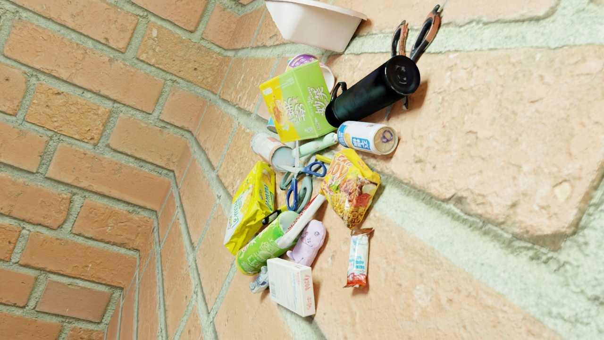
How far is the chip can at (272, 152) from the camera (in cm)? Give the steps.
Edge pixels: (253, 136), (293, 166)
Physical span parallel to the image plane ≈ 13.6 cm
Span in pixels = sqrt((293 - 253)^2 + (166 - 136)^2) = 50 px
Focal length ≈ 430 px
Distance = focal length * physical span / span in pixels = 430 * 13.6 / 50 = 117.0 cm
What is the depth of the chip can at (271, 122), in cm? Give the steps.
Edge pixels: (288, 59), (273, 132)
Physical span parallel to the image plane ≈ 20.8 cm
Span in pixels = sqrt((288 - 273)^2 + (132 - 59)^2) = 75 px
Distance = focal length * physical span / span in pixels = 430 * 20.8 / 75 = 119.3 cm
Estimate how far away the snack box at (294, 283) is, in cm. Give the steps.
Edge pixels: (267, 259), (315, 313)
Physical span parallel to the image plane ≈ 13.9 cm
Span in pixels = sqrt((315 - 267)^2 + (313 - 259)^2) = 72 px
Distance = focal length * physical span / span in pixels = 430 * 13.9 / 72 = 83.0 cm
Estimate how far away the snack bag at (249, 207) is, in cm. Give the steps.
Edge pixels: (274, 173), (223, 243)
Physical span parallel to the image plane ≈ 22.8 cm
Span in pixels = sqrt((274 - 223)^2 + (243 - 173)^2) = 87 px
Distance = focal length * physical span / span in pixels = 430 * 22.8 / 87 = 112.7 cm
